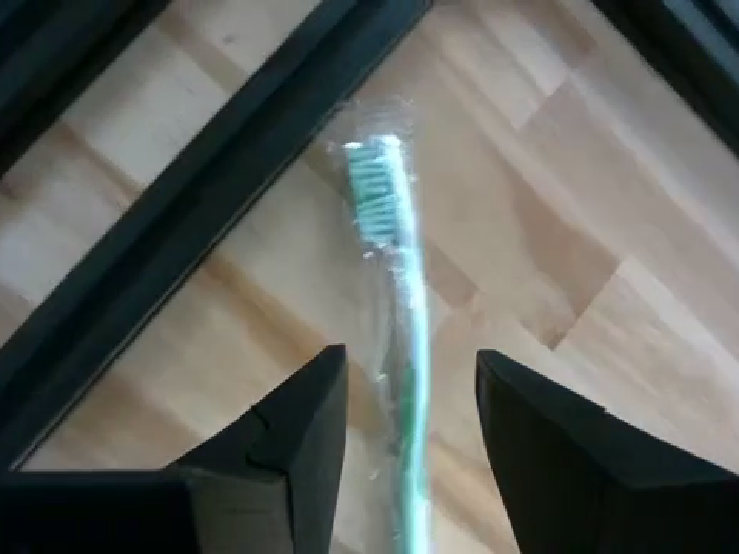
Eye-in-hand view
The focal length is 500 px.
- Estimate how far from the lens pixel (139, 199) is.
A) 76.7 centimeters
B) 41.6 centimeters
C) 22.6 centimeters
D) 12.2 centimeters
- D)
- Estimate how far from the lens pixel (179, 48) is.
A) 14.2 centimeters
B) 20.6 centimeters
- A)
- Estimate how far from the lens pixel (167, 239) is.
A) 4.0 centimeters
B) 12.5 centimeters
C) 7.1 centimeters
D) 22.1 centimeters
- B)
- Estimate how far from the lens pixel (345, 74) is.
A) 13.7 centimeters
B) 8.0 centimeters
- A)
- Estimate how far from the lens pixel (348, 33) is.
A) 19.9 centimeters
B) 6.4 centimeters
C) 9.3 centimeters
D) 13.6 centimeters
- D)
- Estimate how far from the lens pixel (385, 370) is.
A) 38.9 centimeters
B) 15.3 centimeters
C) 9.5 centimeters
D) 24.4 centimeters
- B)
